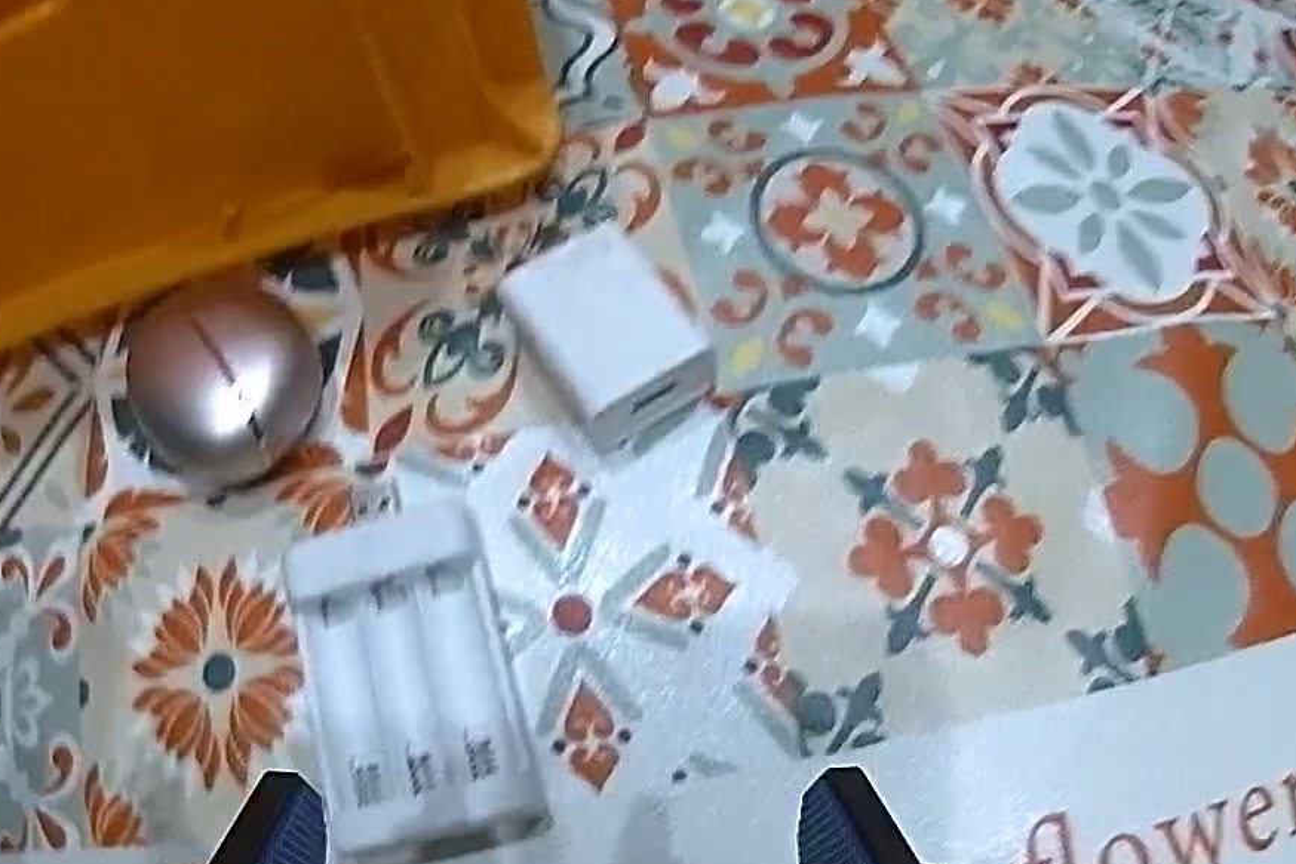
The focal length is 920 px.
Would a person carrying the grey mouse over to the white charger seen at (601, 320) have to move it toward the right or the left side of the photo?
right
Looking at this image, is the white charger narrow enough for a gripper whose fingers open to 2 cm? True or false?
false
